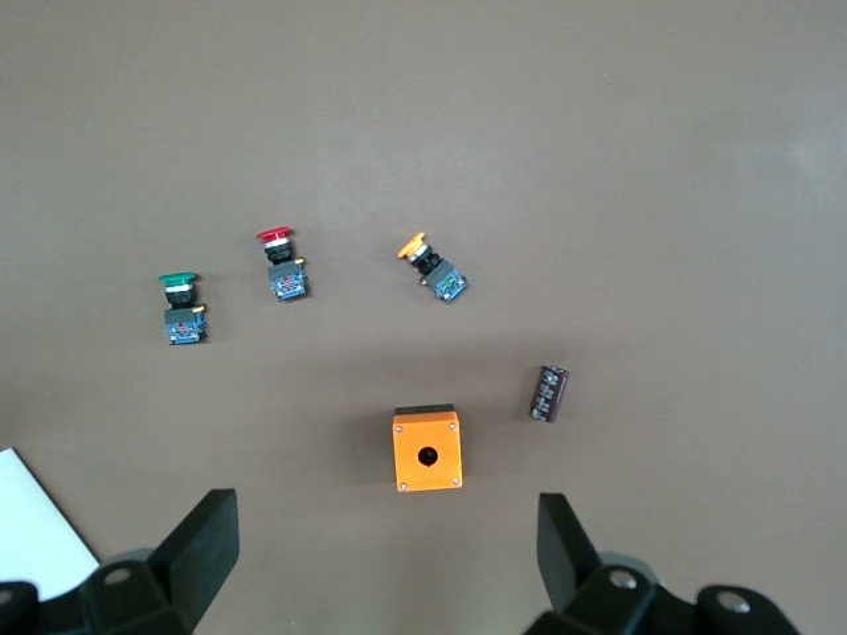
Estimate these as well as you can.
Measured from the camera, the orange box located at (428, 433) is 22 inches away.
